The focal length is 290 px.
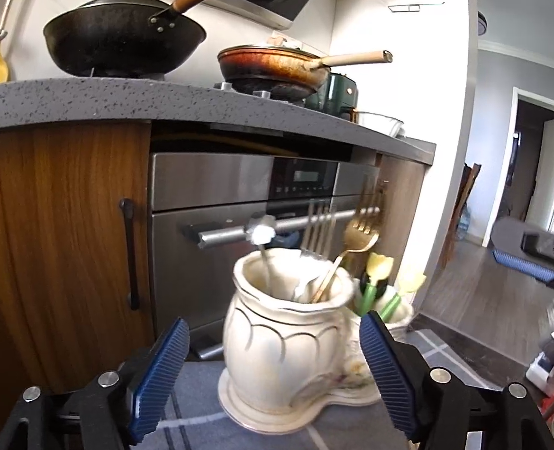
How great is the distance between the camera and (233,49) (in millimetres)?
645

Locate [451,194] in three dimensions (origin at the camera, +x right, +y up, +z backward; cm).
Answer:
(71.5, 13.4, -104.4)

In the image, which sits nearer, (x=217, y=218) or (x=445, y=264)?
(x=217, y=218)

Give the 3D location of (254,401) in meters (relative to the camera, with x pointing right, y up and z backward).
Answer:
(-0.018, -0.141, -0.203)

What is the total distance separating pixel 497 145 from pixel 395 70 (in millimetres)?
2614

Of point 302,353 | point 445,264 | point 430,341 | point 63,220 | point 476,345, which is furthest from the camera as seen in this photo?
point 445,264

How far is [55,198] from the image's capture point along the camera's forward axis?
24.9 centimetres

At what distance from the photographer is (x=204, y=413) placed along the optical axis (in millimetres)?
228

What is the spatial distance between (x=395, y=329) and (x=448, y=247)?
2275mm

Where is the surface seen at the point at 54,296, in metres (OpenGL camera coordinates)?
(-0.272, -0.082, -0.272)

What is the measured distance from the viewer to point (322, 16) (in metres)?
1.147

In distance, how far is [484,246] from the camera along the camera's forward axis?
2.966 m

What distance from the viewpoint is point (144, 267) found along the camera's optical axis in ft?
1.179

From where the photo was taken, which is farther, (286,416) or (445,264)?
(445,264)

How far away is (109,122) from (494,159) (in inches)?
146.04

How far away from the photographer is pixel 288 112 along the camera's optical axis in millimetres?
417

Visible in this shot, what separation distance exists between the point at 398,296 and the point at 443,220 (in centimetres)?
98.9

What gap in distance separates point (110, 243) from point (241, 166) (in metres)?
0.215

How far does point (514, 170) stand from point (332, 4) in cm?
392.0

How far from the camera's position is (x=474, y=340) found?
3.892 ft

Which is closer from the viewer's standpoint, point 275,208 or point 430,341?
point 430,341

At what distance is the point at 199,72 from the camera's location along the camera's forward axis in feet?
2.890

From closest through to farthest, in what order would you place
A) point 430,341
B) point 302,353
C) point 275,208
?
1. point 302,353
2. point 430,341
3. point 275,208
